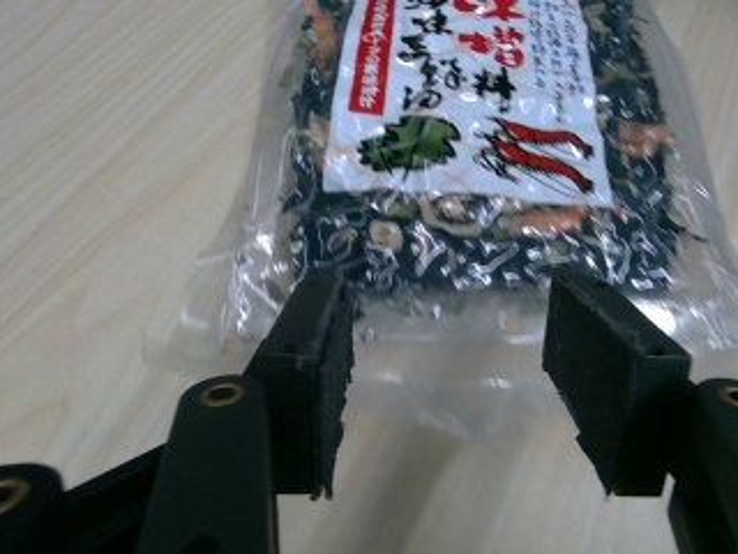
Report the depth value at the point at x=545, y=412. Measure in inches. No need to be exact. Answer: 6 in.
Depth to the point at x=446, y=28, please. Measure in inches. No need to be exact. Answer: 8 in.
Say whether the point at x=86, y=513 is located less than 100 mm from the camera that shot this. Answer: Yes.
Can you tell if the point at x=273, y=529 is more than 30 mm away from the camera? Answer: Yes.
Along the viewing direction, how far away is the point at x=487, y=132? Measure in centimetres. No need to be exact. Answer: 18 cm.
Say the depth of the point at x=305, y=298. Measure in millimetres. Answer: 91 mm.
